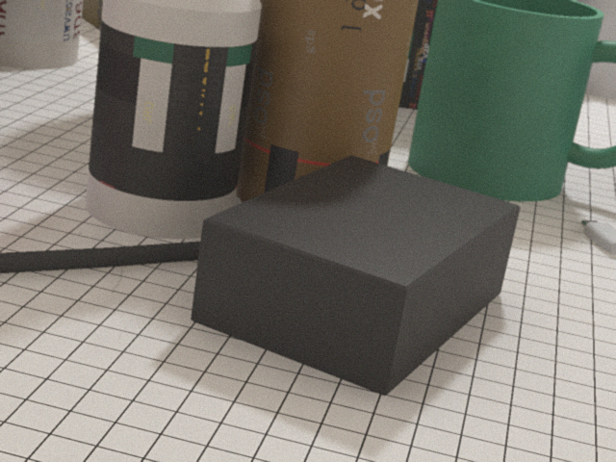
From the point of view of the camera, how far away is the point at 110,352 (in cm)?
33.6

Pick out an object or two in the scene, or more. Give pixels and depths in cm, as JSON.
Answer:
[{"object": "plug", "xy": [601, 234], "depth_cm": 48.6}]

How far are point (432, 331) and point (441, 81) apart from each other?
7.79 inches

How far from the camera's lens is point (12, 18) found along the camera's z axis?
0.606 metres

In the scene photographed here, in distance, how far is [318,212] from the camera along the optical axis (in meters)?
0.370

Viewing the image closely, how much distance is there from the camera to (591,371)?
0.373 meters

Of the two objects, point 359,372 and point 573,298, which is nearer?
point 359,372

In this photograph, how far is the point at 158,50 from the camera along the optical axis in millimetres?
398

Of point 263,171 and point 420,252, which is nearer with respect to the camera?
point 420,252

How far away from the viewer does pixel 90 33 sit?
2.367 ft

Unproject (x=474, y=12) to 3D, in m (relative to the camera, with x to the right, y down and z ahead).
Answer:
(0.074, -0.096, 0.507)

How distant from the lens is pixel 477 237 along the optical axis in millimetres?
372

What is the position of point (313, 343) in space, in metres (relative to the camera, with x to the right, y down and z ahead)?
(0.002, 0.033, 0.342)

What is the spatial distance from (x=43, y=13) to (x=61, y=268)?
10.58 inches

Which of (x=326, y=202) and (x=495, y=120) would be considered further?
(x=495, y=120)

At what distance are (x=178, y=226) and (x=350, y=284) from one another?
0.111 m

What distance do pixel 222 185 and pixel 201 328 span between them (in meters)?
0.084

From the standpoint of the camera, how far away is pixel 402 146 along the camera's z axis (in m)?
0.587
